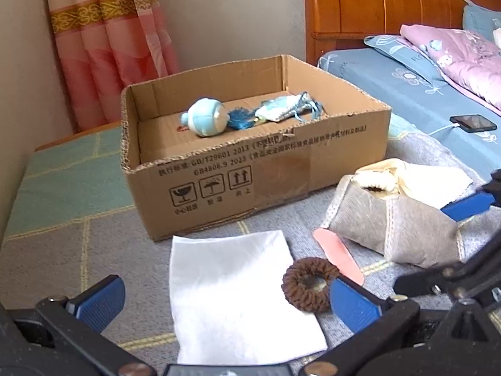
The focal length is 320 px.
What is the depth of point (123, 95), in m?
0.377
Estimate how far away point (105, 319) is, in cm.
11.2
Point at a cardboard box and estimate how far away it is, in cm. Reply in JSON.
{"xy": [187, 181], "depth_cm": 24.7}
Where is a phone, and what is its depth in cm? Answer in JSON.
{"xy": [473, 124], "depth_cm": 62.6}
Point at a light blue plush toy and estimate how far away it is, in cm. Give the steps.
Location: (206, 118)
Edge pixels: (193, 131), (222, 104)
Size in pixels = sqrt((222 - 193)^2 + (131 - 104)^2) = 40 px
True size ≈ 4.6 cm
Depth = focal length * true size / size in pixels = 320 * 4.6 / 40 = 36.8 cm
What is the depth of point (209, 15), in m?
1.109
